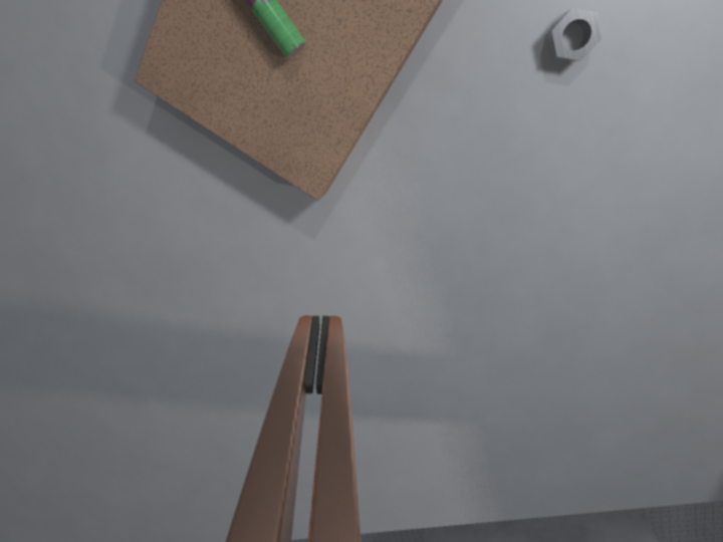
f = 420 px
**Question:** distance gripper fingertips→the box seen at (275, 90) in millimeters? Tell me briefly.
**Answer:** Close to 267 millimetres.

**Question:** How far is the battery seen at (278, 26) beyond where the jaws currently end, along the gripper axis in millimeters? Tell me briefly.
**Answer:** That'd be 255 millimetres.

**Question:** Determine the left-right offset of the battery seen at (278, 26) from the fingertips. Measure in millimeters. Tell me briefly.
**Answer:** Estimate: 48 millimetres left.

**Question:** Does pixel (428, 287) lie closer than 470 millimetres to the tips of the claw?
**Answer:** yes

